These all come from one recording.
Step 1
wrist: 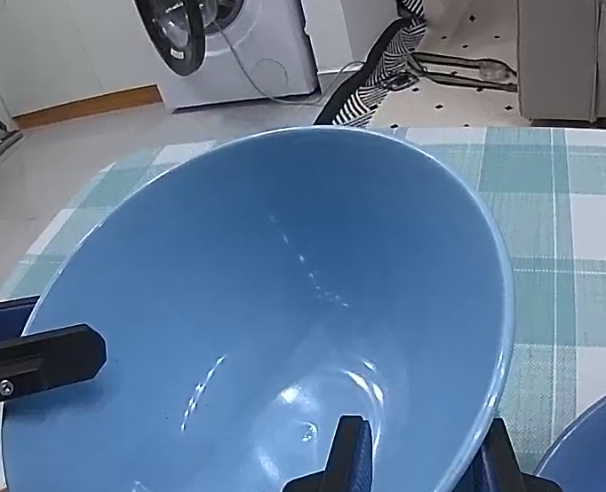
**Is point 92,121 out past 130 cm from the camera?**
Yes

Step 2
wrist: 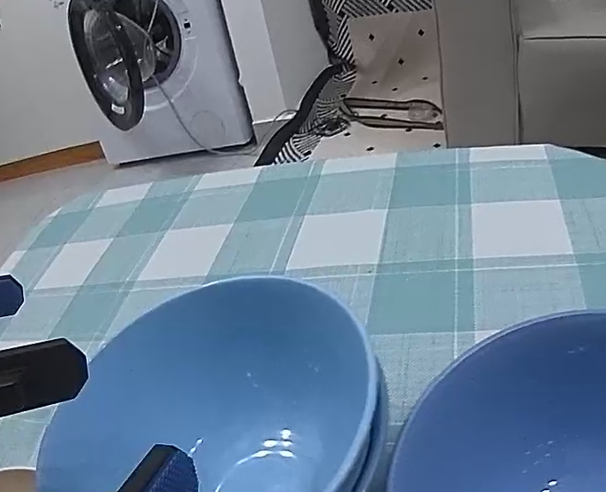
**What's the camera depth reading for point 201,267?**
The depth is 49 cm.

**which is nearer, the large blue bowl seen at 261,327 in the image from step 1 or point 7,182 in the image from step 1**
Going with the large blue bowl seen at 261,327 in the image from step 1.

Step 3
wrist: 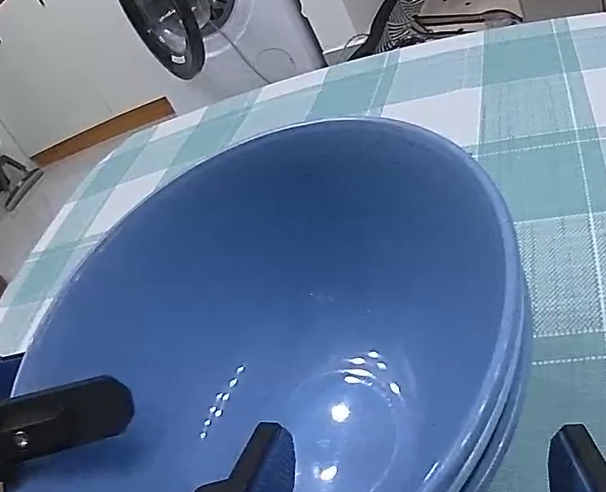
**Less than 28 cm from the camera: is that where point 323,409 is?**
Yes

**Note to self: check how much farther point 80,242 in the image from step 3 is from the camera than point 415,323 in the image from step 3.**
Looks like 34 cm.

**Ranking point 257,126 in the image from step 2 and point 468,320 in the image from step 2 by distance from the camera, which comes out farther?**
The more distant is point 257,126 in the image from step 2.

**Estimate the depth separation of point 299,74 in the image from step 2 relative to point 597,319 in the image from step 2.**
Close to 160 cm.

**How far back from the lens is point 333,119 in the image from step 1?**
The depth is 155 cm.

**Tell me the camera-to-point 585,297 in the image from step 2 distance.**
The depth is 34 cm.

